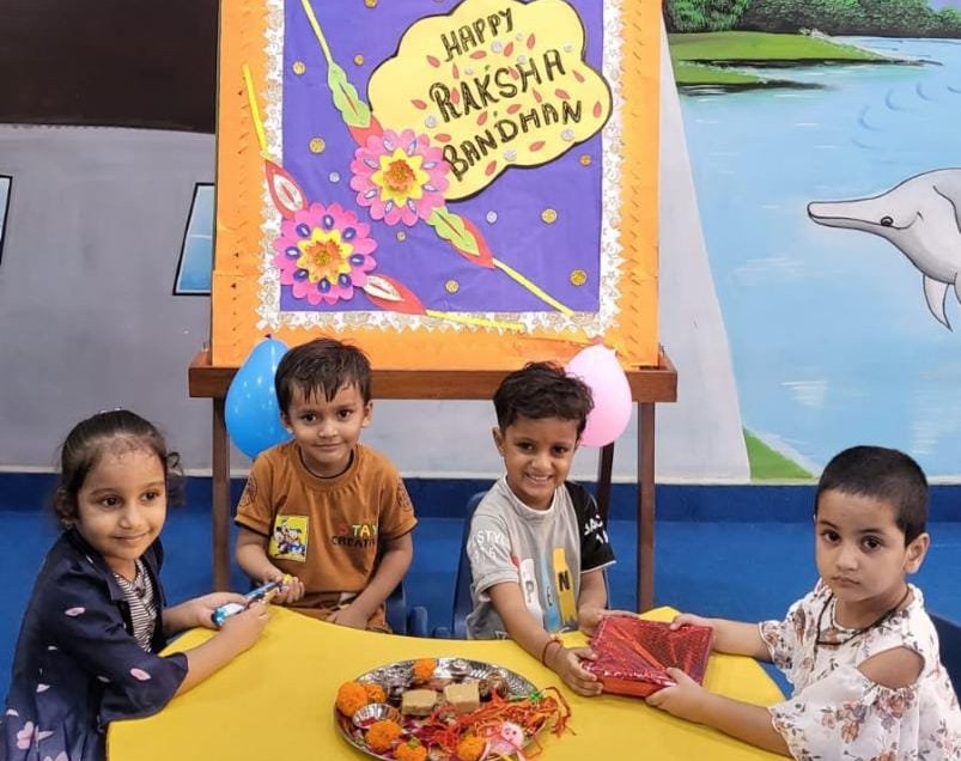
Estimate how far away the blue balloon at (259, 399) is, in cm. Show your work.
Endpoints: (255, 346), (257, 456)
Actual span: about 23.1 cm
Span in pixels = sqrt((257 - 255)^2 + (456 - 346)^2) = 110 px
Focal length: about 1070 px
Depth = focal length * actual span / span in pixels = 1070 * 23.1 / 110 = 224.7 cm
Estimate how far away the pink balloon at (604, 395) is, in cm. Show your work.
Endpoints: (590, 345), (612, 443)
Actual span: about 21.1 cm
Span in pixels = sqrt((612 - 590)^2 + (443 - 345)^2) = 100 px
Depth = focal length * actual span / span in pixels = 1070 * 21.1 / 100 = 225.8 cm
